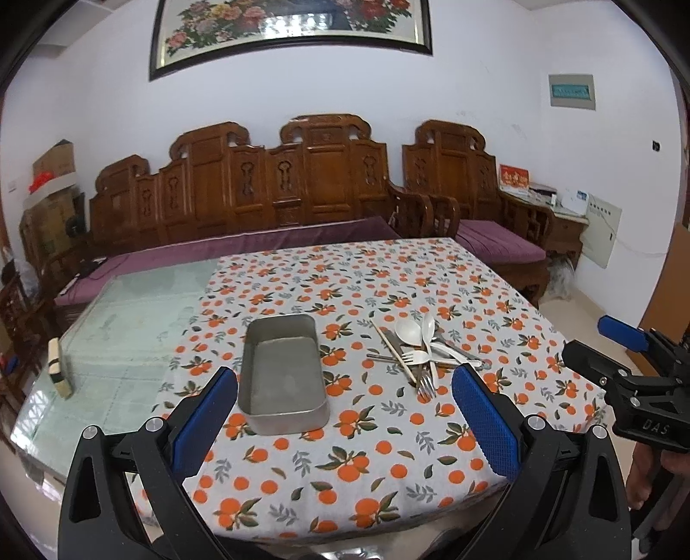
**Question:** From the camera's viewpoint, is the surface at (342, 231) closer in than the metal tray at pixel (283, 374)? Return a boolean.
**Answer:** false

**Question:** If I'm looking through this camera, how far away is the surface at (199, 93), in m?
**Answer:** 1.08

**Question:** Say the depth of the surface at (138, 234). [m]
**Answer:** 1.32

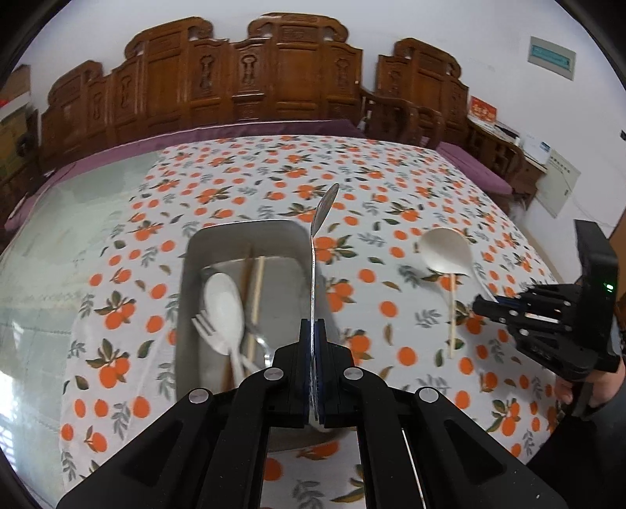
**Question:** From the camera's viewpoint, is the surface at (367, 267) closer in than the surface at (242, 397)? Return a boolean.
**Answer:** false

**Question:** If I'm looking through this camera, how far away is the tray at pixel (187, 274), in m?
**Answer:** 0.20

**Question:** Say the depth of the surface at (436, 158). [m]
**Answer:** 0.64

